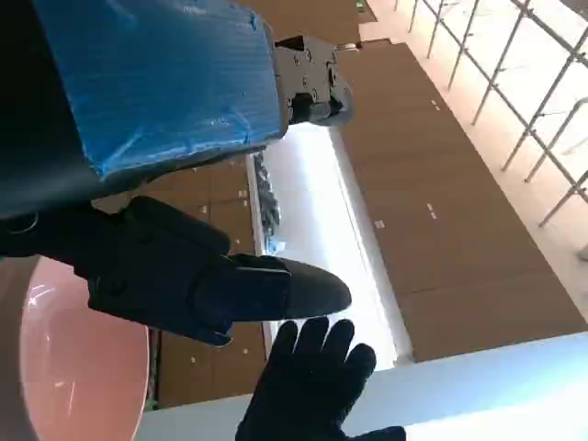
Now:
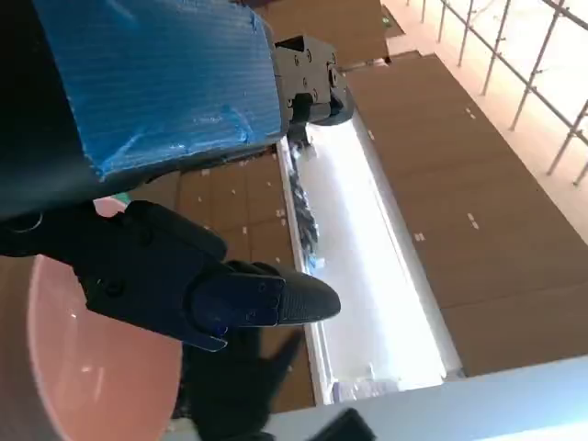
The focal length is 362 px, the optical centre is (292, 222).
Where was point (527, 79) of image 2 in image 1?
[490, 76]
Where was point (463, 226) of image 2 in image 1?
[422, 216]
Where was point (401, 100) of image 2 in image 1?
[370, 87]
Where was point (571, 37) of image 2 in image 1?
[535, 38]
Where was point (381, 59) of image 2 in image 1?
[353, 44]
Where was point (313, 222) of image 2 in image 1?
[276, 205]
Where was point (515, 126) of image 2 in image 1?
[476, 121]
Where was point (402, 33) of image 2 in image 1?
[375, 20]
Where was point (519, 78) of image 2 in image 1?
[483, 74]
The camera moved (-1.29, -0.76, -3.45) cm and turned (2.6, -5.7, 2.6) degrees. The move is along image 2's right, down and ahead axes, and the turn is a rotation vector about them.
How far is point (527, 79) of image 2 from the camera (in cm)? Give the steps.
Same point in image 1: (490, 76)
Lens distortion: small
With the camera's turn undone = (490, 76) rotated by (-2.6, 5.7, -2.6) degrees = (528, 77)
Shift in y = 77 - 79 = -2 px, too small to triangulate
Depth by eye: about 308.0 cm
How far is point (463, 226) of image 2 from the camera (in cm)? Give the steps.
Same point in image 1: (422, 216)
Lens distortion: small
With the camera's turn undone = (422, 216) rotated by (-2.6, 5.7, -2.6) degrees = (464, 226)
Shift in x = 464 - 463 = 1 px, too small to triangulate
Depth by eye: about 227.6 cm
